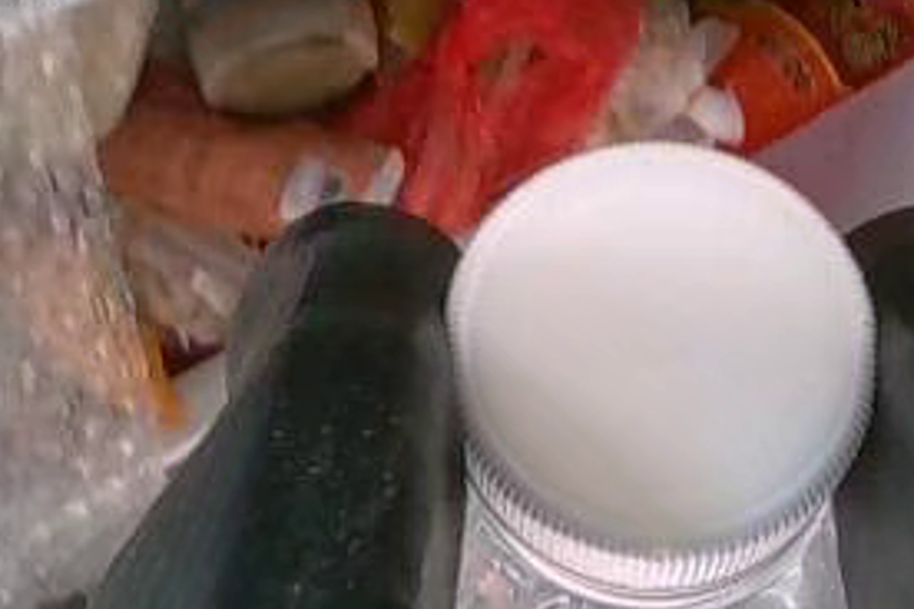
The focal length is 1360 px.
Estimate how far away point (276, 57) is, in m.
0.511
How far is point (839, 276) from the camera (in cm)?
8.7
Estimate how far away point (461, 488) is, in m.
0.082
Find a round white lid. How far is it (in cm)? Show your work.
Location: (660, 316)
Edge pixels: (636, 147), (698, 587)
Apparent size = √((698 − 636)² + (587 − 147)²) = 444 px
Physical size ≈ 3.0 cm
Depth = focal length × physical size / apparent size = 1360 × 3.0 / 444 = 9.2 cm
